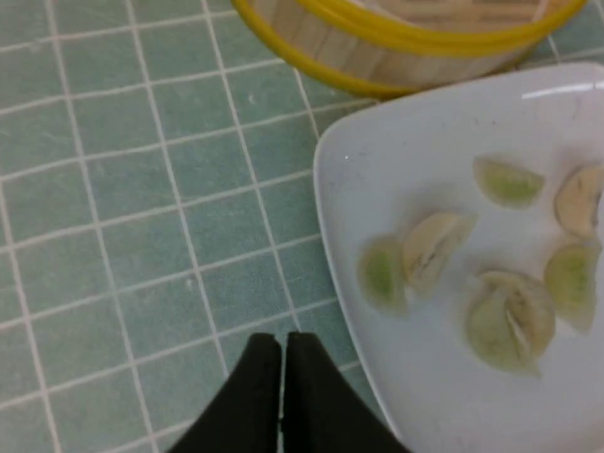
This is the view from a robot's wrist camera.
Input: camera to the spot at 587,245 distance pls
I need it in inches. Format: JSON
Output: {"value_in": 14.5}
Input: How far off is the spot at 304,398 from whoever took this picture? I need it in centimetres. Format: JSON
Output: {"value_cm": 8.8}
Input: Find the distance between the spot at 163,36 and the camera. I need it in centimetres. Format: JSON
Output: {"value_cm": 36.4}
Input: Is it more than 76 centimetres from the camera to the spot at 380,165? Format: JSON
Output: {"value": false}
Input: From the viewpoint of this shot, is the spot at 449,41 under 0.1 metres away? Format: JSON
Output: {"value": false}
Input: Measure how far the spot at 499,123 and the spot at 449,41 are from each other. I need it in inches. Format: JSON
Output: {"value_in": 3.6}
